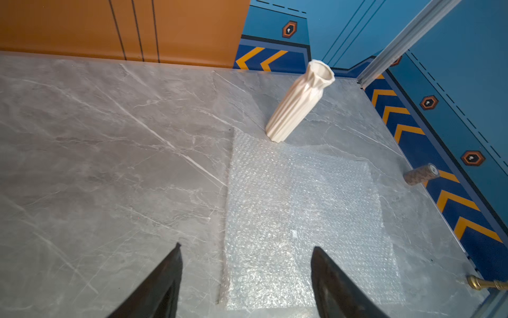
**For alignment with the vase near (x=299, y=102), would you move the gripper left or right?
(A) left
(B) right**
B

**Measured only along the gripper's pointing direction, how far away from the fingertips is the wrap near (x=302, y=214)?
(A) 48 centimetres
(B) 22 centimetres**
B

**what sideways move puts the gripper in line with the wrap near (x=302, y=214)?
(A) right by 11 centimetres
(B) left by 11 centimetres**
A

**in gripper-cam coordinates, is the vase near (x=299, y=102) an up move or a down move?
(A) up
(B) down**
A

